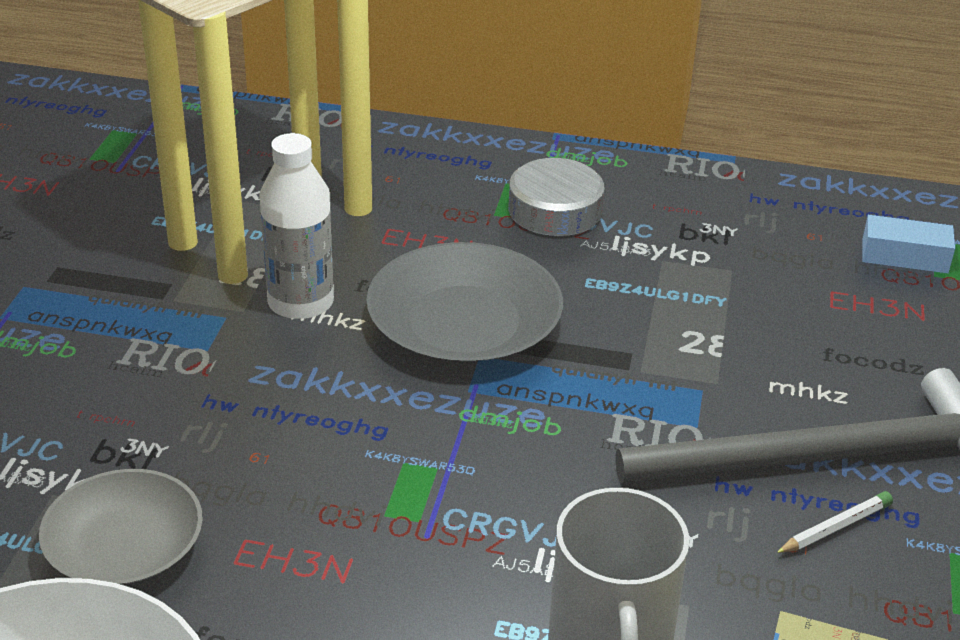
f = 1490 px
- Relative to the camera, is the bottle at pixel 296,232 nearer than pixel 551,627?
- Nope
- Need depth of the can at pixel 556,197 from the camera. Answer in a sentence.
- I'd estimate 1.31 m.
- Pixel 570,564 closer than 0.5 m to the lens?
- Nope
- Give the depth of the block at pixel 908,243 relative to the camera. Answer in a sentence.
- The depth is 1.29 m.
